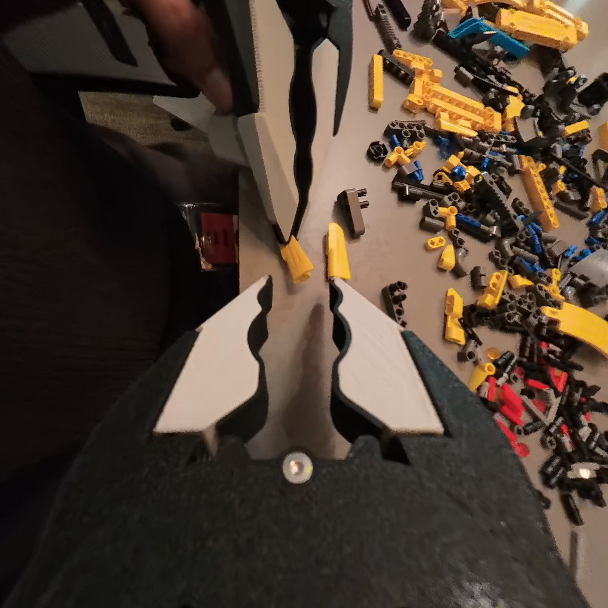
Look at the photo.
1. By how much does the camera's distance to the spot at (582, 38) exceed its distance to the spot at (407, 360)?
about 20.6 centimeters
2. What is the true 3D distance from the spot at (381, 233) to the spot at (555, 393)?
about 16.2 centimeters
3. Q: distance between the spot at (407, 360) and the spot at (381, 298)?
about 9.6 centimeters
4. Looking at this photo, what's the depth of the spot at (4, 405)?
about 10.6 centimeters
5. Need depth of the spot at (381, 298) from the camera.
about 17.4 centimeters
6. What distance separates the spot at (103, 312) from the camera?
about 13.9 centimeters
7. How far away does the spot at (555, 393) sit from the point where this was shot?
about 17.7 centimeters
